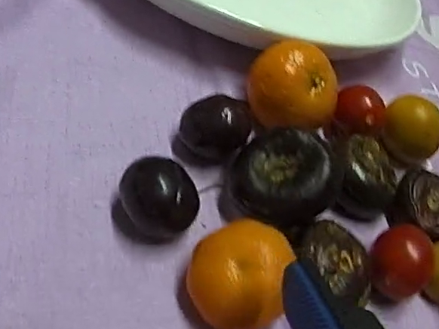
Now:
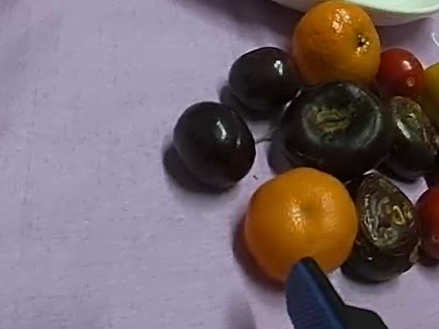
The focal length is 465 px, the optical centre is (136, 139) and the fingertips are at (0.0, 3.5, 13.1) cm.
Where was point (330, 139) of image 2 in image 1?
[276, 189]
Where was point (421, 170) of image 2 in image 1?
[380, 208]
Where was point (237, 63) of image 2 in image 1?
[187, 113]
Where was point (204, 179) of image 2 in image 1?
[148, 232]
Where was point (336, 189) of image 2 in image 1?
[277, 242]
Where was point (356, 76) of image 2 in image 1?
[309, 119]
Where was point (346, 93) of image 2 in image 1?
[295, 139]
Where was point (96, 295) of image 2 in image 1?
out of view
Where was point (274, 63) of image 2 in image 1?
[222, 111]
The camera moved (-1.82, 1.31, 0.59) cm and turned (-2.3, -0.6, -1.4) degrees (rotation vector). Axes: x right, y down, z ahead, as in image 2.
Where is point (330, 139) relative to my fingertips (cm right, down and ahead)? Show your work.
Same point in image 1: (276, 189)
Lens distortion: too large to triangulate
Depth ≈ 16.4 cm
Right of the camera ≈ 7.3 cm
Down from the camera ≈ 0.0 cm
Offset = (right, down, depth) - fingertips = (7.3, 0.0, 16.4) - (0.0, 3.5, 13.1) = (7.3, -3.5, 3.3) cm
If I closed now, would that point be between the fingertips? no
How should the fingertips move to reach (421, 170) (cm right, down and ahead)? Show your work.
Same point in image 1: (380, 208)
Lens distortion: too large to triangulate
Depth ≈ 18.0 cm
Right of the camera ≈ 12.8 cm
Down from the camera ≈ 1.4 cm
Offset = (right, down, depth) - fingertips = (12.8, 1.4, 18.0) - (0.0, 3.5, 13.1) = (12.8, -2.1, 4.9) cm
If I closed now, would that point be between the fingertips? no
